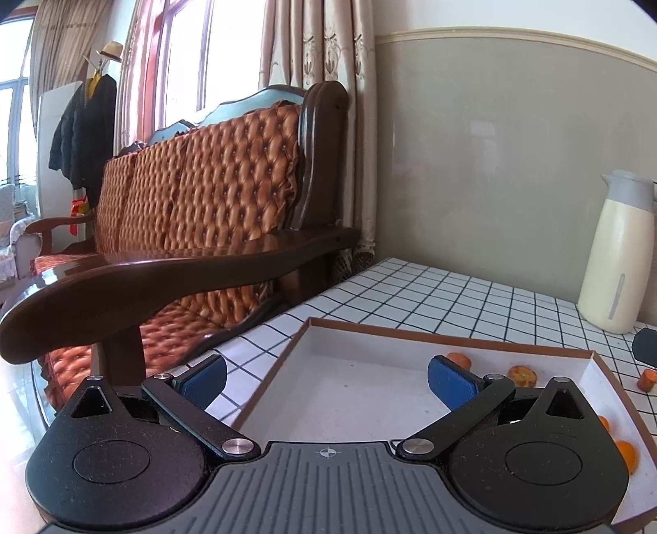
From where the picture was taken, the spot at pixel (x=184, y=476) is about 4.7 cm away.
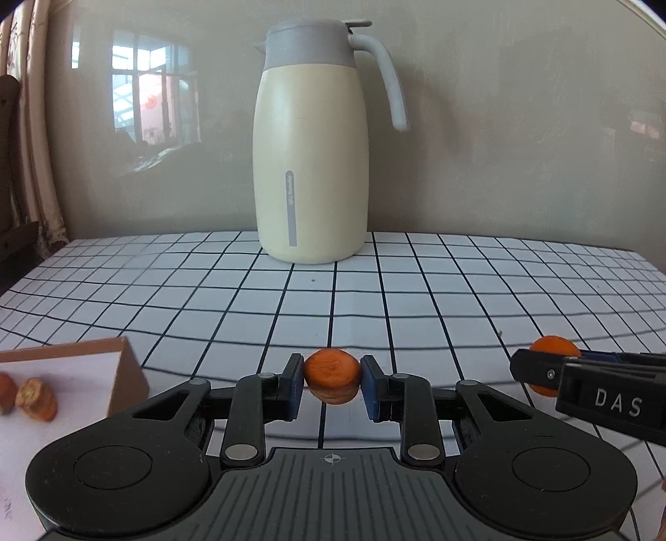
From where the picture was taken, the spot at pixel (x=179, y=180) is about 43.5 cm away.
